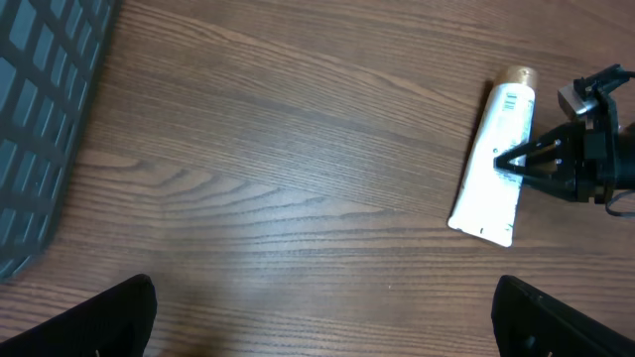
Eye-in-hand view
- How far into the scene is the point at column 12, row 168, counting from the camera, in centimetres? No need to be exact.
- Roughly 19 cm
- How far into the scene is the point at column 22, row 208, counting from the camera, in centimetres? No need to be exact.
- Roughly 21 cm
- How far into the scene is the point at column 249, row 238, counting from the camera, in centimetres? No need to be exact.
- Roughly 31 cm
- How far into the scene is the point at column 267, row 88, counting from the camera, in centimetres? No need to be exact.
- Roughly 35 cm
